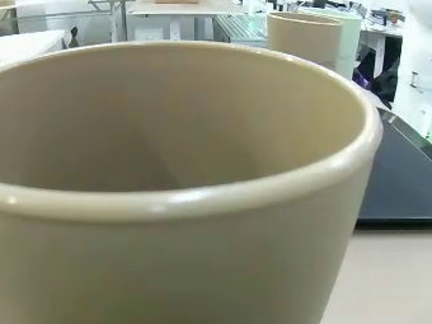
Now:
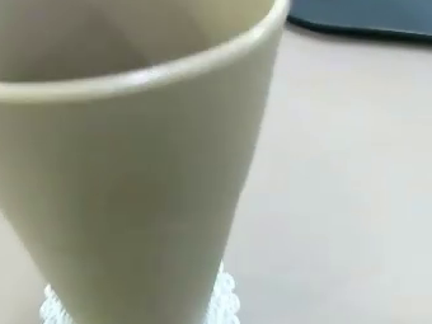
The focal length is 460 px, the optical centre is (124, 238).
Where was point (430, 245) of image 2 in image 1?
out of view
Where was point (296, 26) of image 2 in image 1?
hidden
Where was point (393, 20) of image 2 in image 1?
[399, 206]
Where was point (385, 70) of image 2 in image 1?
[388, 265]
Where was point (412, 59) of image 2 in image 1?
[416, 248]
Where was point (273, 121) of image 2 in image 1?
out of view
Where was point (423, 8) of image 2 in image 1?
[430, 187]
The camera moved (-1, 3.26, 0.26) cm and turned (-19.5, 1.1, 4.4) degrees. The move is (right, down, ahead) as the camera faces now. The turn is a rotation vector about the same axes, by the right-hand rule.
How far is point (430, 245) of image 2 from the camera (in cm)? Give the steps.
Same point in image 1: out of view, so can't triangulate
Estimated depth ≈ 23.0 cm
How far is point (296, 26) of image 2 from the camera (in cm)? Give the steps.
Same point in image 1: hidden, so can't triangulate
Estimated depth ≈ 37.1 cm
